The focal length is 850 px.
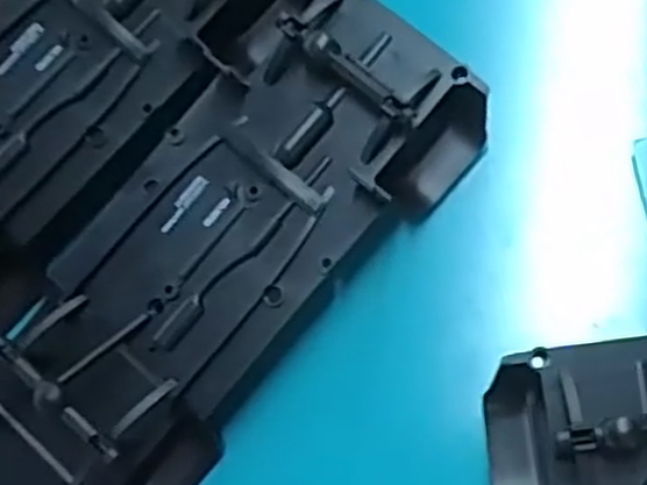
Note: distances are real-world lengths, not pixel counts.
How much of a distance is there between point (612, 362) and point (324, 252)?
90 mm

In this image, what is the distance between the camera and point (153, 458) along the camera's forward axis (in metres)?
0.26

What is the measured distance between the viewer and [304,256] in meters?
0.26

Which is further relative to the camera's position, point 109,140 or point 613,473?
point 109,140

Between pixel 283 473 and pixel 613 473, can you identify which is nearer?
pixel 613 473

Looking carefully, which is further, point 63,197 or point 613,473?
point 63,197

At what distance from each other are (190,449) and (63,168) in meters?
0.10

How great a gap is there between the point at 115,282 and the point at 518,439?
5.14 inches

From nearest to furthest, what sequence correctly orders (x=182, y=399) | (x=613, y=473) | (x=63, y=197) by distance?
(x=613, y=473) → (x=182, y=399) → (x=63, y=197)

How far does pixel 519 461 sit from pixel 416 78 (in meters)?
0.11

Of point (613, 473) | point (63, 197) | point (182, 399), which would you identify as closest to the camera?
point (613, 473)

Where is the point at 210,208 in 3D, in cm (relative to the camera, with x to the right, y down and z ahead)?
(-3.3, -1.0, 26.6)

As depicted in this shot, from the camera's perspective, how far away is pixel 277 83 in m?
0.27

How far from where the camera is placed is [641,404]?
20.5 cm

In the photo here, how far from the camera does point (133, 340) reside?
0.27 meters

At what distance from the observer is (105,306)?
0.893 feet

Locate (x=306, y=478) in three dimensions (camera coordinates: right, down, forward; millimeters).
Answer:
(-5, 75, 268)

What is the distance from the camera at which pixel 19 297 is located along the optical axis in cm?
29.5

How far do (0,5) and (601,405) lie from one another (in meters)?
0.23

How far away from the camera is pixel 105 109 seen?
0.932 feet

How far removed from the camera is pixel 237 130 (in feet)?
0.88

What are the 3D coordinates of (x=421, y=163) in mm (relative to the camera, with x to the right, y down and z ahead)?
(31, -24, 267)
